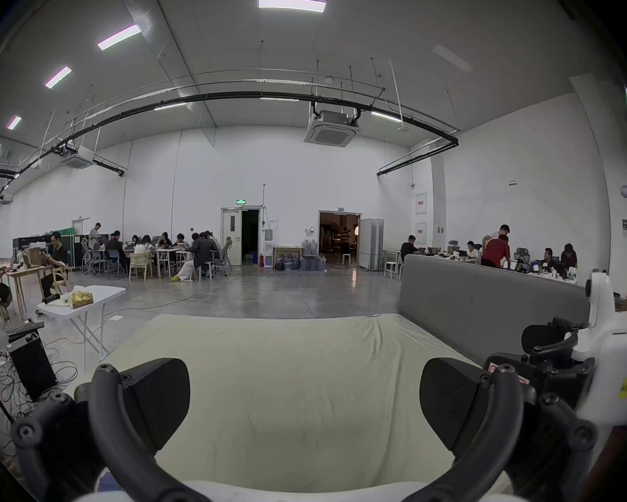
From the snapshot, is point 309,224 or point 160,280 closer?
point 160,280

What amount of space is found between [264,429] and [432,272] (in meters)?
1.29

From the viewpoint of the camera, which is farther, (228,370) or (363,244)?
(363,244)

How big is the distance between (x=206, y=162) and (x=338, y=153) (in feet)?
16.42

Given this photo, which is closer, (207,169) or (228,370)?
(228,370)

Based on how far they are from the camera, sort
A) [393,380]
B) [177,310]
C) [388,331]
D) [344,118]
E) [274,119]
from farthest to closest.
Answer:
[274,119] → [344,118] → [177,310] → [388,331] → [393,380]

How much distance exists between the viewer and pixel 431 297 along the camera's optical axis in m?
1.21

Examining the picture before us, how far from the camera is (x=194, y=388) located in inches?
23.96

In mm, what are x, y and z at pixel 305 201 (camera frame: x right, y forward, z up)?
(-287, 7210, 1799)

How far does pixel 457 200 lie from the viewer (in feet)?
20.71

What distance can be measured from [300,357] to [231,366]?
0.35 metres

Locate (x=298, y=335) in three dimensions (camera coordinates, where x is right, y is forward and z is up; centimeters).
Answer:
(-9.4, 121.5, -53.3)

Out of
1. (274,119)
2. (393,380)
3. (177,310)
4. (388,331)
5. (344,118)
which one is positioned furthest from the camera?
(274,119)

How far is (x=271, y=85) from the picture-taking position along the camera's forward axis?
13.989ft

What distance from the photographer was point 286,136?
6893 mm

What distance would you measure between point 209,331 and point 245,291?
2.89m

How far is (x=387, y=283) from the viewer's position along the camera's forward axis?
16.771 feet

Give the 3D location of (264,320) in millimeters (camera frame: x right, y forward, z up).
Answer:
(-360, 1403, -511)

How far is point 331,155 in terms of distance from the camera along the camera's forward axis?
726.1cm

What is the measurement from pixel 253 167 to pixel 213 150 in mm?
1749

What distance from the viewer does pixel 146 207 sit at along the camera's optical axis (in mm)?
5971

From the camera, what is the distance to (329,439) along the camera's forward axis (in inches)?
17.96

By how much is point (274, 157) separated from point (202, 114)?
3000 millimetres
